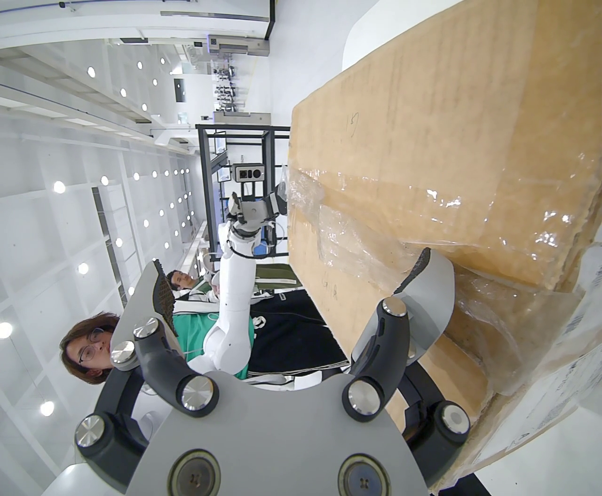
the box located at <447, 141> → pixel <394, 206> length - 0.04 metres.
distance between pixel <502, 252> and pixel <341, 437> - 0.08 metres.
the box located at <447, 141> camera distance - 0.10 metres.
